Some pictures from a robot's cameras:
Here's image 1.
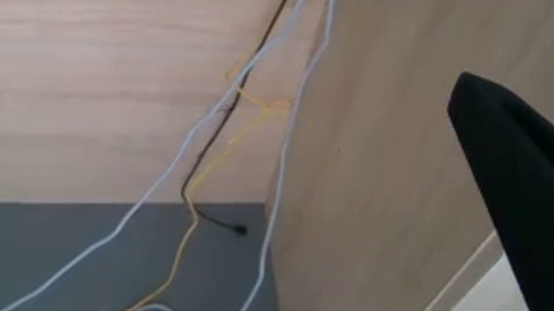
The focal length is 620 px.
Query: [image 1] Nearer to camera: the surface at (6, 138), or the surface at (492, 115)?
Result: surface at (492, 115)
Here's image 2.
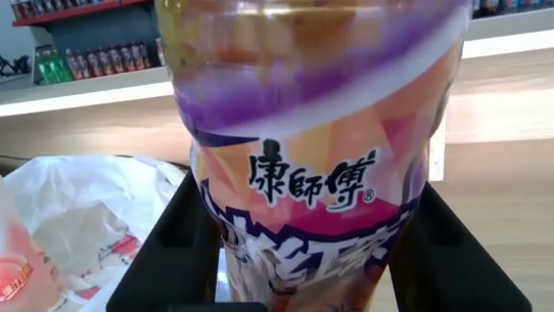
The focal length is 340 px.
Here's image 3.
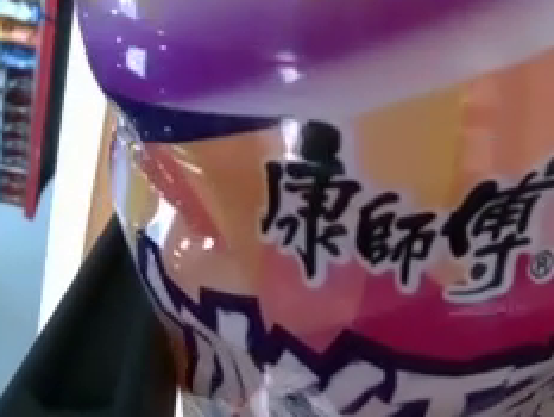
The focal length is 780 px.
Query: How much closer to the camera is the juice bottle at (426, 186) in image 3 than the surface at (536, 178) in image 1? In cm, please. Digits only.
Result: 4.7
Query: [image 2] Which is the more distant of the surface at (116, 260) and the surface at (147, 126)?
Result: surface at (147, 126)
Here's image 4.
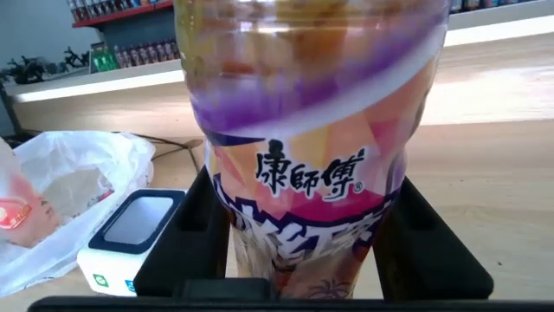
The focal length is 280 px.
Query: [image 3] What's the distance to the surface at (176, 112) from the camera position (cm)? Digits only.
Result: 6.6
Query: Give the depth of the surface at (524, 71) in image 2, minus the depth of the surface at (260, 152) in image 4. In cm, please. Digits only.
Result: 38.3
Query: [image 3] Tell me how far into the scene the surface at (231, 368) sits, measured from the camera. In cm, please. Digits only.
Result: 8.0
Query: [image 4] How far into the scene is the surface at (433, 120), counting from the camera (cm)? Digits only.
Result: 49.8
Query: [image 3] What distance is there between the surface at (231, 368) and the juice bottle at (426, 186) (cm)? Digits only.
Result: 2.9
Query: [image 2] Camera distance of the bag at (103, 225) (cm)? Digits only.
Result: 46.3
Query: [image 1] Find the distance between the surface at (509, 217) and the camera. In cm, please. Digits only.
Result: 12.1
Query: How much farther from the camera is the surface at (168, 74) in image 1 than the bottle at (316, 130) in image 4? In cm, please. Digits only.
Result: 93.3
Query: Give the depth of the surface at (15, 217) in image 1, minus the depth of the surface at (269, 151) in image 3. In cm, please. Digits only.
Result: 112.6
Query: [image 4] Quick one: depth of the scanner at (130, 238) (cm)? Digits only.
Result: 31.1
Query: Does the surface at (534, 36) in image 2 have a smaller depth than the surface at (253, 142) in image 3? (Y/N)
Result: N
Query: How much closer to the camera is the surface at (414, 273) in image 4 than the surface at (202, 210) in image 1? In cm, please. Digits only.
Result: 119.8
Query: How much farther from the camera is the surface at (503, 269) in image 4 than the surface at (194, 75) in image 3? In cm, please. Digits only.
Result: 19.7
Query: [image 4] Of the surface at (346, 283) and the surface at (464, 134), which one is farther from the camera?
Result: surface at (464, 134)
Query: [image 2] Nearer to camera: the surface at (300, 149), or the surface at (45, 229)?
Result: surface at (300, 149)
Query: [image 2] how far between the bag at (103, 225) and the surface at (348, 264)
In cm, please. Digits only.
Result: 46.6
